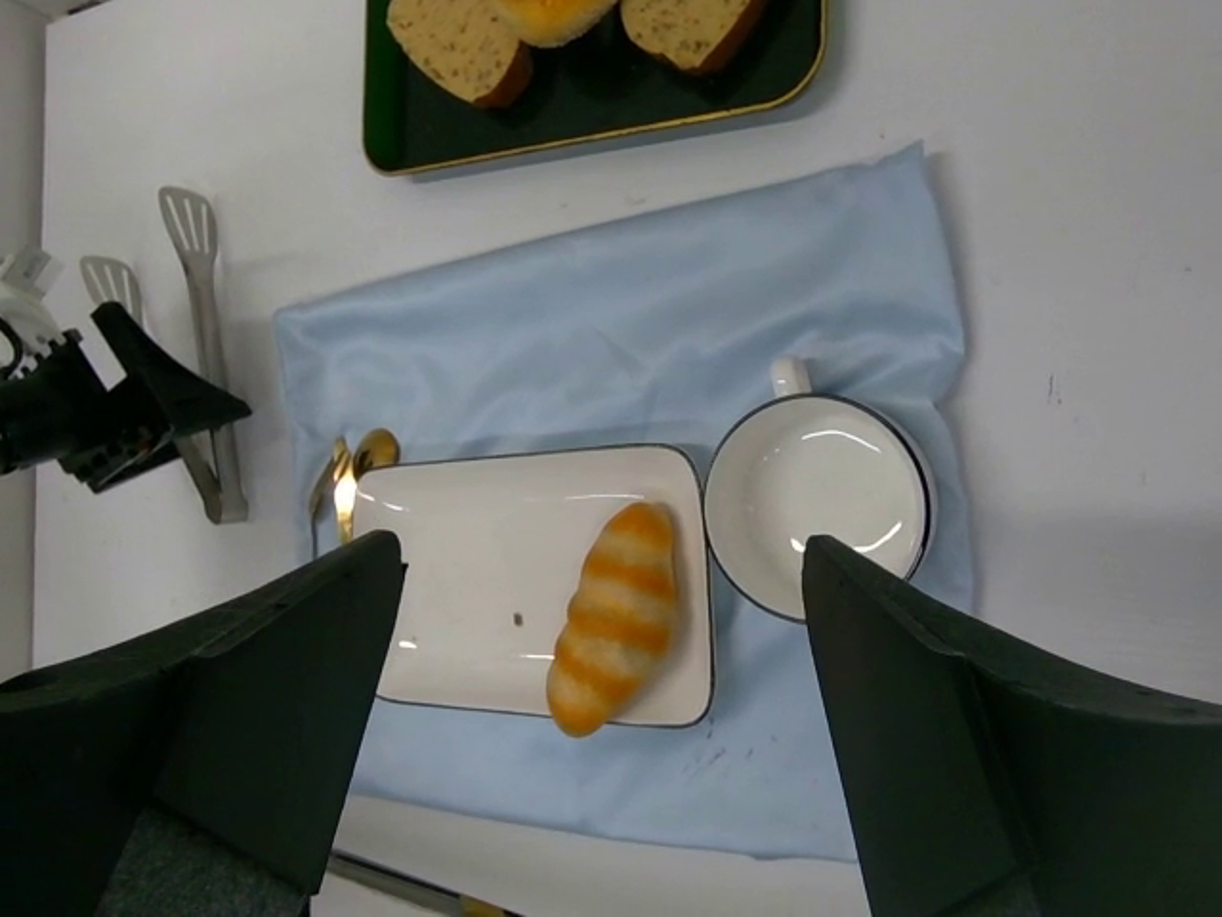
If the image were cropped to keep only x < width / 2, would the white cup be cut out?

yes

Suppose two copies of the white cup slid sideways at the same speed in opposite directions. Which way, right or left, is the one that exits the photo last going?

left

